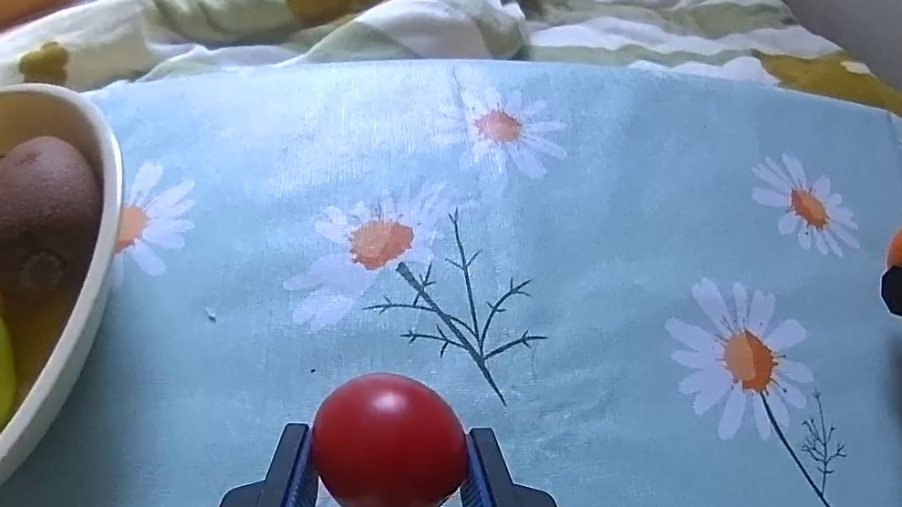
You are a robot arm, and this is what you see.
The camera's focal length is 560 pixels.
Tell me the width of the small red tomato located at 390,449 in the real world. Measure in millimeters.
30 millimeters
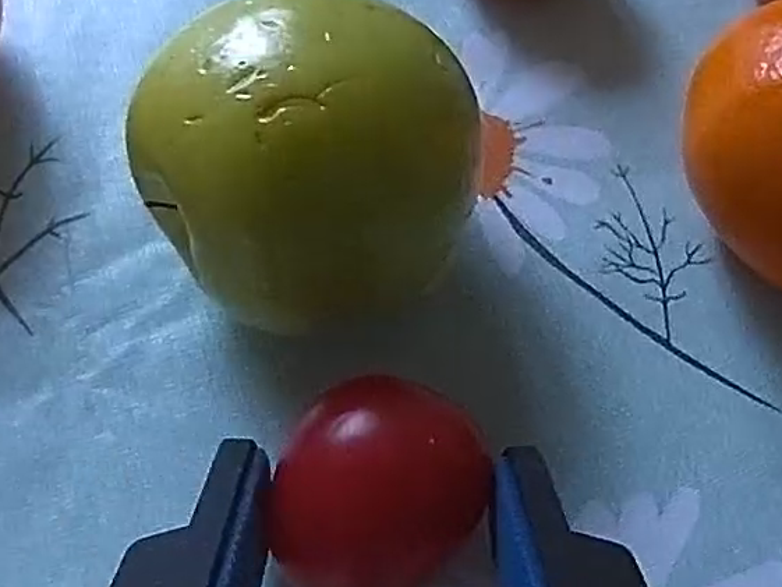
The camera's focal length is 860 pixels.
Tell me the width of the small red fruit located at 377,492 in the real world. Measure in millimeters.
35 millimeters
